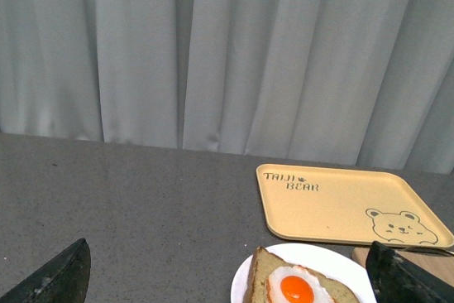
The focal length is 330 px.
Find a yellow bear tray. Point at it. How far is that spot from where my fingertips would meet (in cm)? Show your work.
Where the fingertips would meet: pixel (229, 250), depth ≈ 10.2 cm
Yellow bear tray: pixel (313, 204), depth ≈ 61.2 cm
Ahead = object depth − fingertip depth = 61.2 − 10.2 = 51.0 cm
Right of the fingertips ≈ 20.8 cm
Down from the fingertips ≈ 0.7 cm
Straight-line distance = √(ahead² + right² + down²) = √(51.0² + 20.8² + 0.7²) = 55.1 cm
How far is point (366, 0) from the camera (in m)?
0.564
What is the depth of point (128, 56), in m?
0.651
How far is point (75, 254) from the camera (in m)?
0.086
